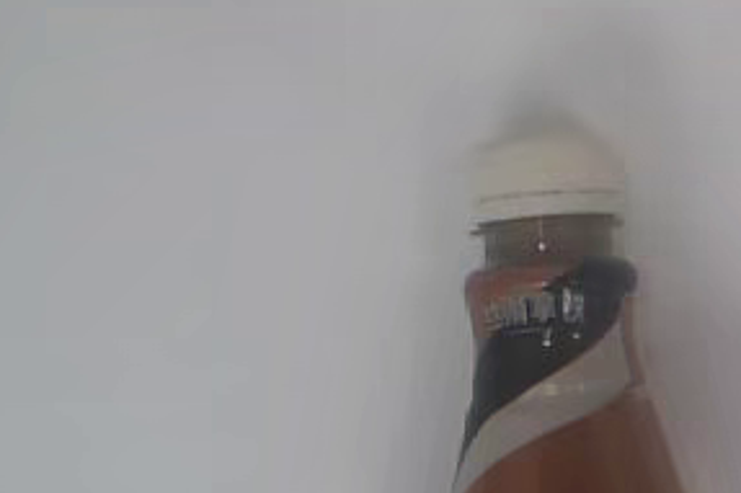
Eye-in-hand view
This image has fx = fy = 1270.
Work out how far the white cap is from the camera's viewpoint.
Approx. 26.2 cm
How wide is the white cap, so I know how far to open the claw?
Approx. 1.8 cm
How long is the white cap in actual size?
Approx. 3.3 cm
